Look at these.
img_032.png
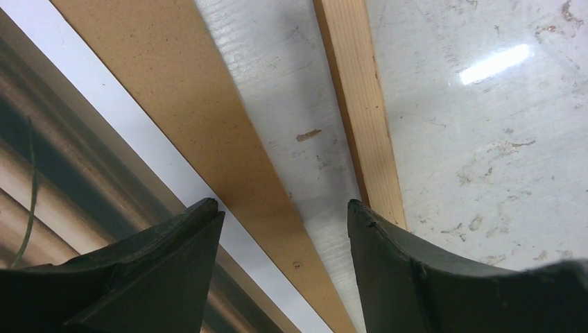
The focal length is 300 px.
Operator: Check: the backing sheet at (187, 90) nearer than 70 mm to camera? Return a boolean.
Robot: False
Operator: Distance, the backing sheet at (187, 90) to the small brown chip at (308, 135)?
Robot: 58 mm
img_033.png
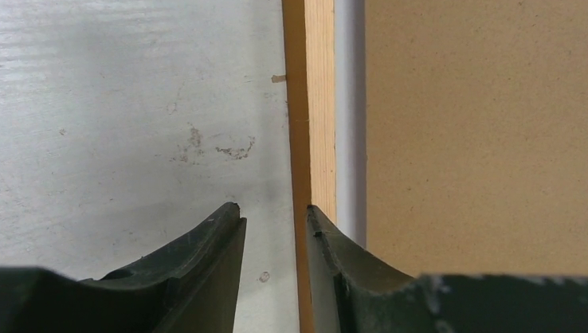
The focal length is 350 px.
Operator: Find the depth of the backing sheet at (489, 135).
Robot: 219 mm
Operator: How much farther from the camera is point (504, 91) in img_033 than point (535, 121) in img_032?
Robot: 65 mm
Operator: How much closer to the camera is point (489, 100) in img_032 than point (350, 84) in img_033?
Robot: 36 mm
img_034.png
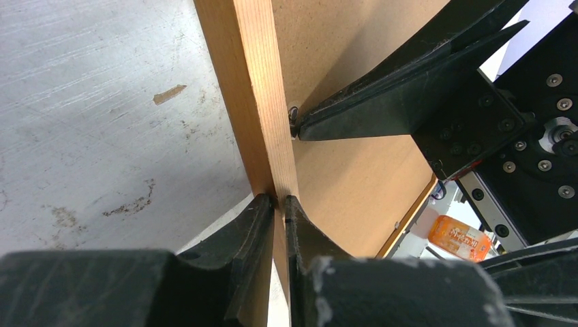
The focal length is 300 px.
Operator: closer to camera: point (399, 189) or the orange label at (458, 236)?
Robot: Point (399, 189)
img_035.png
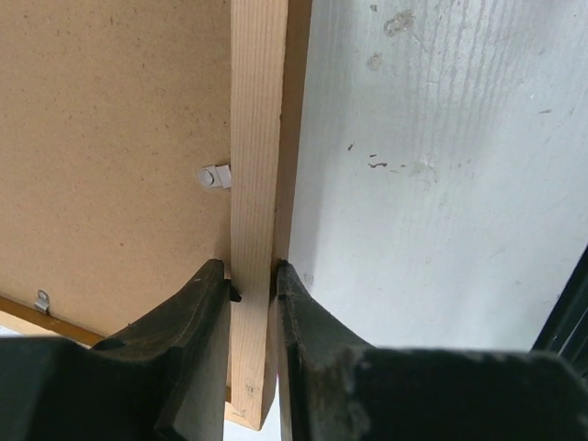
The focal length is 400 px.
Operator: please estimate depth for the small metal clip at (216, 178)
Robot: 138 mm
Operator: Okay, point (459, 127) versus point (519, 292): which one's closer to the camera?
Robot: Point (459, 127)
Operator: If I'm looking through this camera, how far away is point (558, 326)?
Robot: 239 mm
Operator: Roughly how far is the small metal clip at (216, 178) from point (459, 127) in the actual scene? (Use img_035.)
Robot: 115 mm
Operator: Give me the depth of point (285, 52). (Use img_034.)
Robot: 126 mm
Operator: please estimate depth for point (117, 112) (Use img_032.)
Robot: 131 mm
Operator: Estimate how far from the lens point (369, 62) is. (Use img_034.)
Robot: 182 mm
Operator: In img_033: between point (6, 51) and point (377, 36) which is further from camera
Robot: Point (377, 36)
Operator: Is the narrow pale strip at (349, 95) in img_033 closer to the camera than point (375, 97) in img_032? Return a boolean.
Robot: False
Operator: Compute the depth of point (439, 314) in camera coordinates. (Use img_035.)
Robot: 245 mm
